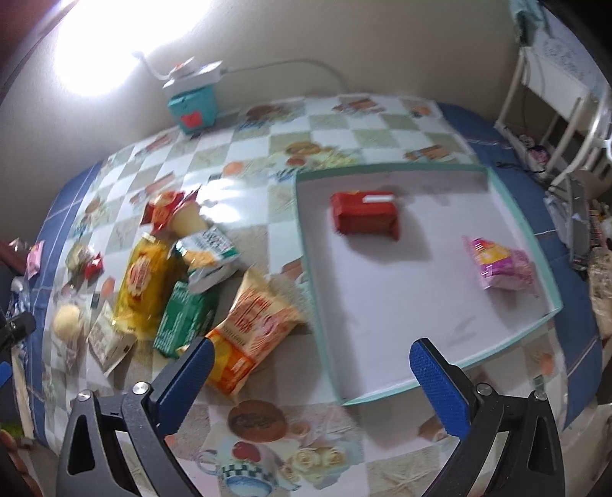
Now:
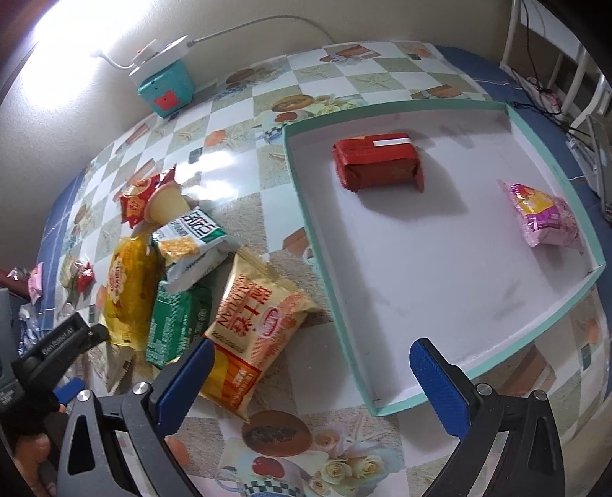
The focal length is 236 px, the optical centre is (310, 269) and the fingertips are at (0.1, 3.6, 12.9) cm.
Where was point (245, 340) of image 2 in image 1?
[247, 336]
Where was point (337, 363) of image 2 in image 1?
[314, 366]
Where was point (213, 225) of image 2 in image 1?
[229, 245]
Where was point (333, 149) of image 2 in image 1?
[331, 199]
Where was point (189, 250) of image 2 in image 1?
[210, 261]
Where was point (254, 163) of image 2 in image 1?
[265, 198]
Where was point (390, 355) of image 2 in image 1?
[357, 364]
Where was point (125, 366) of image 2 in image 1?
[125, 350]
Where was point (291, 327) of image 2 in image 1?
[283, 332]
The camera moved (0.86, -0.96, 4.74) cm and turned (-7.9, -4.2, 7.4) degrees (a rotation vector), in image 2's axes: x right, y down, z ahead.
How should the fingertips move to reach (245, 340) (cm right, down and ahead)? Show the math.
Match in image 1: (247, 336)
Lens distortion: small
Without the rotation = (247, 336) rotated by (7.9, 4.2, -7.4) degrees = (273, 307)
Parallax in y = 307 - 340 = -33 px
Pixels from centre = 307 - 269 = 38 px
Depth = (focal length * move down - pixels from centre * move ahead) / parallax = (236 * (-0.96) - 38 * 4.74) / (-33) = (-226.56 - 180.12) / (-33) = -406.68 / (-33) = 12.3 cm
Right of the camera ~ -3.6 cm
Down from the camera ~ 3.9 cm
From the fingertips = (right, down, depth) - fingertips = (-3.6, 3.9, 12.3) - (0.1, 3.6, 12.9) = (-3.7, 0.3, -0.6) cm
Is that point where the fingertips would close? maybe
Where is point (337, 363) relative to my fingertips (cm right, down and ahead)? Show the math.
Match in image 1: (314, 366)
Lens distortion: small
Without the rotation = (314, 366) rotated by (7.9, 4.2, -7.4) degrees = (341, 328)
Parallax in y = 328 - 363 = -35 px
Pixels from centre = 328 - 269 = 59 px
Depth = (focal length * move down - pixels from centre * move ahead) / parallax = (236 * (-0.96) - 59 * 4.74) / (-35) = (-226.56 - 279.66) / (-35) = -506.22 / (-35) = 14.5 cm
Right of the camera ~ 1.8 cm
Down from the camera ~ 6.1 cm
From the fingertips = (right, down, depth) - fingertips = (1.8, 6.1, 14.5) - (0.1, 3.6, 12.9) = (1.7, 2.5, 1.6) cm
Is that point where the fingertips would close? no
